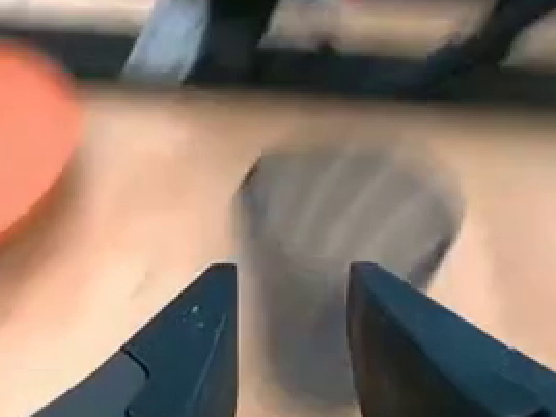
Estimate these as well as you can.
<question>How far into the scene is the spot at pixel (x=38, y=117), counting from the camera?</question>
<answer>around 17.6 inches</answer>
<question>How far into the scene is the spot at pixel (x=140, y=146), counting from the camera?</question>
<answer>around 17.8 inches</answer>
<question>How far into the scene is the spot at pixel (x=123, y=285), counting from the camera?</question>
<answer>around 14.6 inches</answer>
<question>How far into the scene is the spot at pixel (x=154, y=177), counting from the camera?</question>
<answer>around 17.1 inches</answer>
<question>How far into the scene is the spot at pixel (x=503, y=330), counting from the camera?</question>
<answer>around 14.2 inches</answer>
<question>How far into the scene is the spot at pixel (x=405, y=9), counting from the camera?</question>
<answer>around 22.3 inches</answer>
